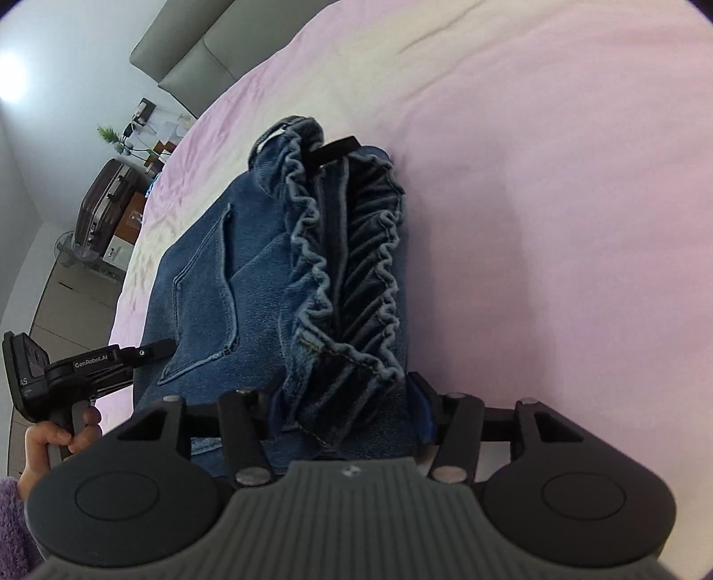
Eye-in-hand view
How far is the spot at pixel (x=611, y=151) from me, looking through this camera?
10 cm

How far is the spot at pixel (x=511, y=108) from me, looking through this camera?
14 cm

How far is the waistband seen at (x=351, y=249) from me, looking through this camera?
14 cm

How far is the spot at pixel (x=379, y=391) from me, looking through this camera?
11 cm

How far is the spot at pixel (x=371, y=549) from me, looking through this camera?
4 cm

How far is the spot at pixel (x=114, y=409) from me, looking through this camera?
42 cm

